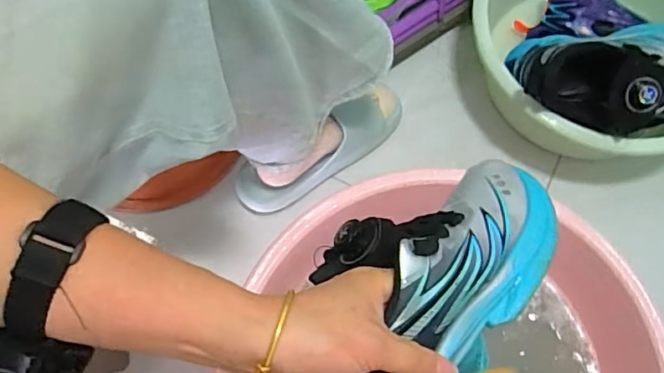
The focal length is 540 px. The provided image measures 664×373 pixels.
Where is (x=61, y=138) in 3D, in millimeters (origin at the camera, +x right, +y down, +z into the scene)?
(-165, -29, 337)

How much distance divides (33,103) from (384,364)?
9.67 inches

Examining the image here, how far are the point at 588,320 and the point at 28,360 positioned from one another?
646mm

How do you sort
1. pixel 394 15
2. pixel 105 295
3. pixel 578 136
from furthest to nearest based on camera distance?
pixel 394 15 > pixel 578 136 > pixel 105 295

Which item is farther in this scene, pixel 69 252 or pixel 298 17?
pixel 298 17

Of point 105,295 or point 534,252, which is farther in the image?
point 534,252

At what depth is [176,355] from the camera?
293 mm

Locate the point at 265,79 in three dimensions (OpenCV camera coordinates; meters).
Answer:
(-0.058, -0.092, 0.476)

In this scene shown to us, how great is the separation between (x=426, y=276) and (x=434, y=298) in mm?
16

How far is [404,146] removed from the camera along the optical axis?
2.760ft

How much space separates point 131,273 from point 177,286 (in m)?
0.024

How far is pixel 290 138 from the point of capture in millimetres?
598

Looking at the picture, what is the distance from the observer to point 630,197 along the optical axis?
765mm

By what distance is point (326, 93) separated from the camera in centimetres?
61.5

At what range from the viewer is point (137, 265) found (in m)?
0.286

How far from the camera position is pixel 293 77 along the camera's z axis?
50.5cm

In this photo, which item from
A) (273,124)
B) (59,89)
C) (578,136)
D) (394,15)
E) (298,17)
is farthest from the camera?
(394,15)

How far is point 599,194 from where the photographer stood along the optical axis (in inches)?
30.36

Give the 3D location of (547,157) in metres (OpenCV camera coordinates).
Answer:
(0.315, -0.042, 0.780)

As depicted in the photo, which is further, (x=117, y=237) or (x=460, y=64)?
(x=460, y=64)

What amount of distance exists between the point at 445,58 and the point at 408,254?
58.2 cm

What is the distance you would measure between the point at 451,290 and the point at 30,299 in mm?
236

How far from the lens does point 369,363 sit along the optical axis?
29.0cm
